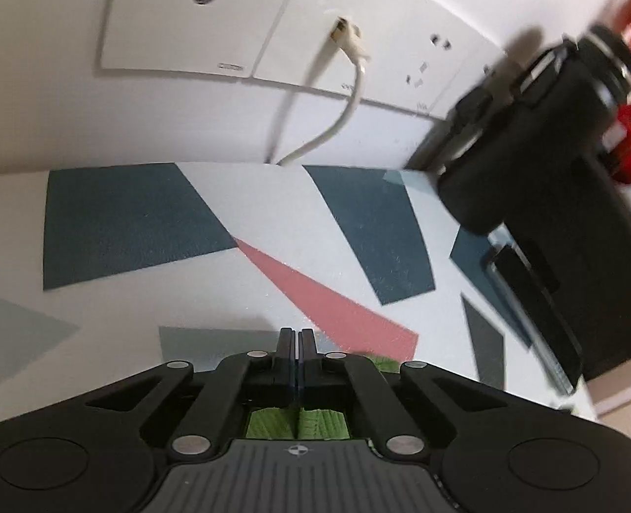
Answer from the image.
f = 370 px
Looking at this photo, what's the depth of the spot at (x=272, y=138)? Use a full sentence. From the look of it, the spot at (x=272, y=138) is 9.8 in from the camera.
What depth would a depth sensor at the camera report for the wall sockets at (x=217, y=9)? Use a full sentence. From the look of it, the wall sockets at (x=217, y=9) are 5.8 in from the camera.
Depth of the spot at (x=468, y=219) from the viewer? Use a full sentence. The spot at (x=468, y=219) lies at roughly 13.5 in from the camera.
